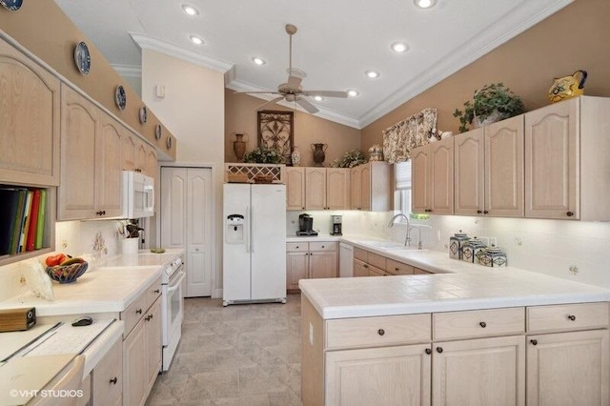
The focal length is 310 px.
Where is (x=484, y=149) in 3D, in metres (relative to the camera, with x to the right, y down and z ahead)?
(1.46, -0.44, 2.52)

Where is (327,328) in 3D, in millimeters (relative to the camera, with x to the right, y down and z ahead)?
(115, 643, 1591)

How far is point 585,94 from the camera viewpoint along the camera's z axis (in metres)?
2.11

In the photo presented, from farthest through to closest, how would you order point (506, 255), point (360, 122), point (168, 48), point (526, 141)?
point (360, 122), point (168, 48), point (506, 255), point (526, 141)

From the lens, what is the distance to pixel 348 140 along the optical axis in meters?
6.02

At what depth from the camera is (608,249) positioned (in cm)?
195

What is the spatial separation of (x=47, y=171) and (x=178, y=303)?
211 centimetres

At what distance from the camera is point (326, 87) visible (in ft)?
15.3

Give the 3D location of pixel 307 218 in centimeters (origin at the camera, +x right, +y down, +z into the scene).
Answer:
(4, 28, 552)

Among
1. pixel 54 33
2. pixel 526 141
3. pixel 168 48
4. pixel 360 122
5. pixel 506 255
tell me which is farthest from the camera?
pixel 360 122

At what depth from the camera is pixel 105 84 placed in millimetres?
2297

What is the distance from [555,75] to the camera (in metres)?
2.31

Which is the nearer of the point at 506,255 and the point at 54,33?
the point at 54,33

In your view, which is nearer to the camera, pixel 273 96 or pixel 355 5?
pixel 355 5

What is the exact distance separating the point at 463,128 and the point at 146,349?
320 centimetres

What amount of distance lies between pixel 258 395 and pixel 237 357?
660 mm

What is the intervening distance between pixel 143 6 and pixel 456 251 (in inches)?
179

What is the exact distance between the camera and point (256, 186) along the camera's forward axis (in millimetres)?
4629

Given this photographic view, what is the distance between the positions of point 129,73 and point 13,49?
16.3 feet

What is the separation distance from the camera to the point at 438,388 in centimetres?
171

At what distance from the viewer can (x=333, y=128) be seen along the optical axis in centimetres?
596

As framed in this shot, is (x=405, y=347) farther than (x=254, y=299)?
No

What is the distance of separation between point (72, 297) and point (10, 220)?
2.04 feet
